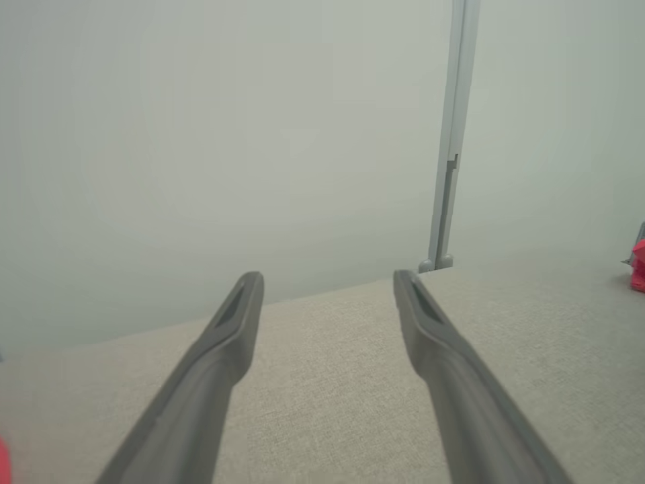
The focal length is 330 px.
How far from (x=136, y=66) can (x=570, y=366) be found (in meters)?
0.683

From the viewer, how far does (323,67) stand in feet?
2.018

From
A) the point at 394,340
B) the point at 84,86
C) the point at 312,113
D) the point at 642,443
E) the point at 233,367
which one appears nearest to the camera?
the point at 233,367

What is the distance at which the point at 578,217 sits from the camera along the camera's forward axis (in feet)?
3.256

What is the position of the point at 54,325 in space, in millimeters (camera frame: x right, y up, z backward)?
(-494, -154, -601)

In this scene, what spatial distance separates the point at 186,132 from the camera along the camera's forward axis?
0.575m

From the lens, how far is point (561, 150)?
876 mm

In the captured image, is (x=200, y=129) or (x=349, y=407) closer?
(x=349, y=407)

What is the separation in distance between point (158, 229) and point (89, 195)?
11.9 centimetres

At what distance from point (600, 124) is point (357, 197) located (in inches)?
30.20

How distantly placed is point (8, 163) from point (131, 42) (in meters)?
0.264

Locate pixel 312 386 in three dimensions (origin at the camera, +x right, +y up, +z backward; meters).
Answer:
(-0.009, -0.120, -0.269)

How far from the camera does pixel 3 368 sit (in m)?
0.331

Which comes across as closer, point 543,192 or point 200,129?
point 200,129

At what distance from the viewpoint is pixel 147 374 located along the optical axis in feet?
0.975

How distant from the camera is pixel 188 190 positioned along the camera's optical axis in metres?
0.606

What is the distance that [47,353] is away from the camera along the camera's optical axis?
35.1 centimetres

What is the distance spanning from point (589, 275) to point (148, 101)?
28.69 inches

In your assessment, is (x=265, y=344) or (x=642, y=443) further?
(x=265, y=344)

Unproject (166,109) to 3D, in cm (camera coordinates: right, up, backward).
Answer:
(-25.6, 21.8, -55.4)

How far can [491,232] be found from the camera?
0.892 metres

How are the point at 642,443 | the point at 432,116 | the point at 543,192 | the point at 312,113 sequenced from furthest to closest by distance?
the point at 543,192 → the point at 432,116 → the point at 312,113 → the point at 642,443

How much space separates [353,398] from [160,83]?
0.551 m
